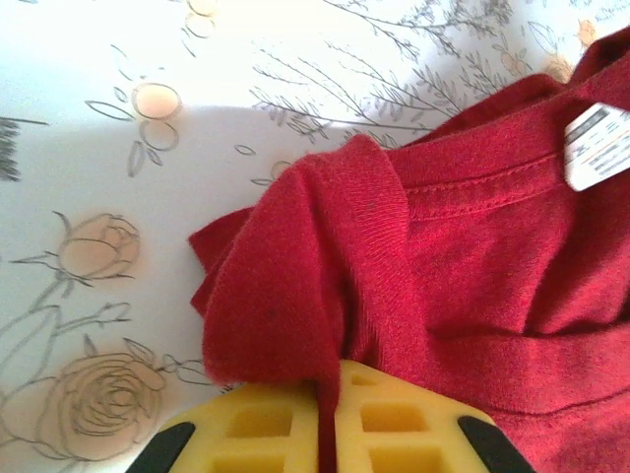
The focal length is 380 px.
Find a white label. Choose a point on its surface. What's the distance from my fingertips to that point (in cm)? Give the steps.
Where the fingertips would meet: at (325, 377), depth ≈ 9.4 cm
White label: at (599, 145), depth ≈ 11.0 cm
Ahead = object depth − fingertip depth = 11.0 − 9.4 = 1.6 cm
Right of the fingertips ≈ 8.0 cm
Down from the fingertips ≈ -6.1 cm
Total distance = √(ahead² + right² + down²) = √(1.6² + 8.0² + (-6.1)²) = 10.2 cm
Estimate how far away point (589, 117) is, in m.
0.107
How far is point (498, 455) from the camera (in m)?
0.054
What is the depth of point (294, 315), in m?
0.071
